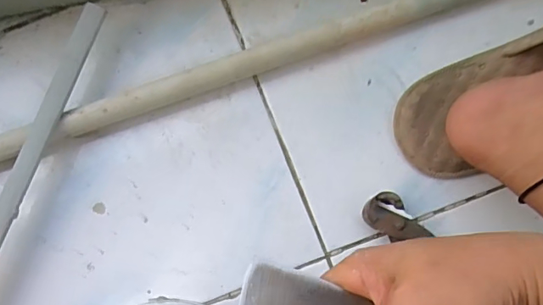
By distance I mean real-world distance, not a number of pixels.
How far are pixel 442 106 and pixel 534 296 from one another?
0.24 meters

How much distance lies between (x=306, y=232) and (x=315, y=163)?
6.1 centimetres

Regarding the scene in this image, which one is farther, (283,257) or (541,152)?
(283,257)

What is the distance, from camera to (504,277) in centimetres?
20.6

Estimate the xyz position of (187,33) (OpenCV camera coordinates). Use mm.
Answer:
(-78, -107, 460)

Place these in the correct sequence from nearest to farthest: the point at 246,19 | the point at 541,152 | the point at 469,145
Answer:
the point at 541,152 < the point at 469,145 < the point at 246,19

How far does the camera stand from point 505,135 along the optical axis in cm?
35.9

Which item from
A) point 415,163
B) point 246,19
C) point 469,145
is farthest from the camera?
point 246,19

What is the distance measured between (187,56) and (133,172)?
11.7 centimetres

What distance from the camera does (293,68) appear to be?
443 mm

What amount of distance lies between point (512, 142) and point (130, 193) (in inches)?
11.98

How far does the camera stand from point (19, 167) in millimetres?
396

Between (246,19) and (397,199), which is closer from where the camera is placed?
(397,199)

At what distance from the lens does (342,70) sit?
17.45 inches

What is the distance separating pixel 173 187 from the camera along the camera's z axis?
423mm

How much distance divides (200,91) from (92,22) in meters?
0.11

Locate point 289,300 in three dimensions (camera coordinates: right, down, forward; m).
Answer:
(0.009, 0.074, 0.237)

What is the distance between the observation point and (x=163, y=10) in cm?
46.2

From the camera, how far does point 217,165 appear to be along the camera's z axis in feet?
1.40

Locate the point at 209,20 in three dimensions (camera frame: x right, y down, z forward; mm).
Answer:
(-58, -119, 460)

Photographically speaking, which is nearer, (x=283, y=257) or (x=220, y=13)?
(x=283, y=257)

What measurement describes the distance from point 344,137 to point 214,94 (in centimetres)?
12.1

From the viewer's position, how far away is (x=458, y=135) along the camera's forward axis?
1.257ft
